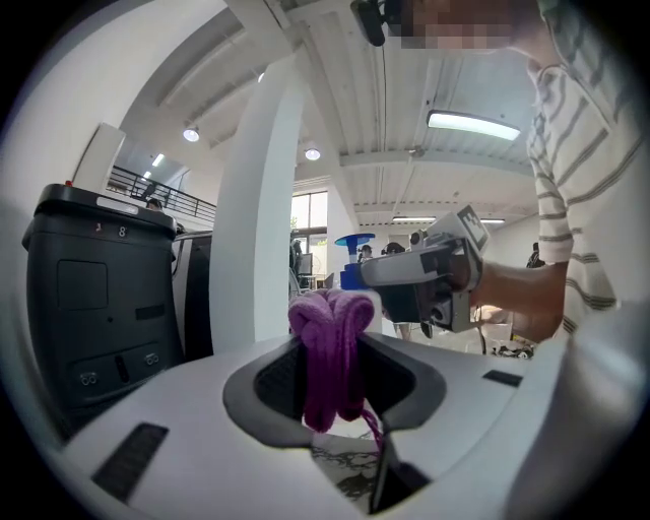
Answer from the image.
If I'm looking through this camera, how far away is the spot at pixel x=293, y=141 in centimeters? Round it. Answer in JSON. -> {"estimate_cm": 60}
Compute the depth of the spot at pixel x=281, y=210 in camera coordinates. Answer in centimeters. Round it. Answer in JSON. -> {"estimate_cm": 55}
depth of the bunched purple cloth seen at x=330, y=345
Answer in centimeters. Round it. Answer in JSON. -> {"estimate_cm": 9}
